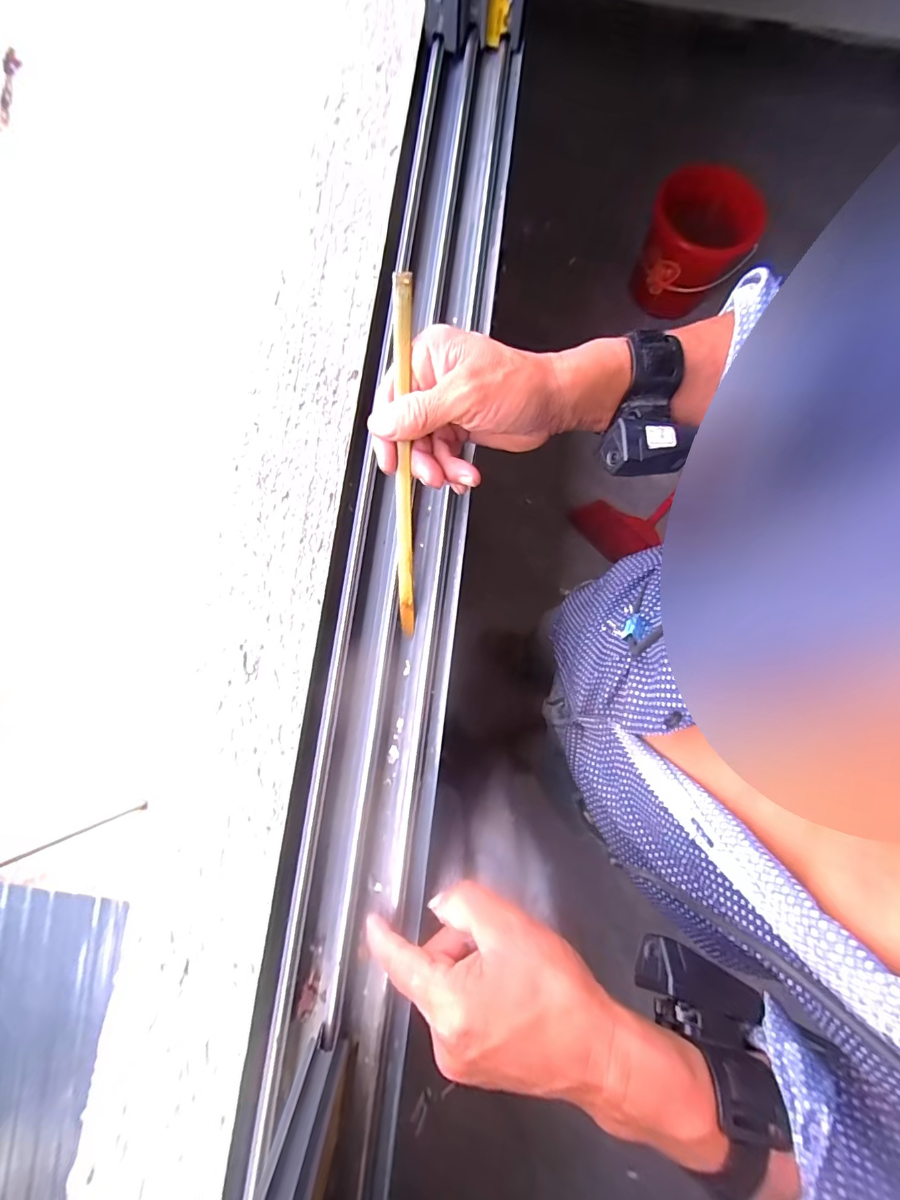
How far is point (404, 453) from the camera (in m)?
0.308
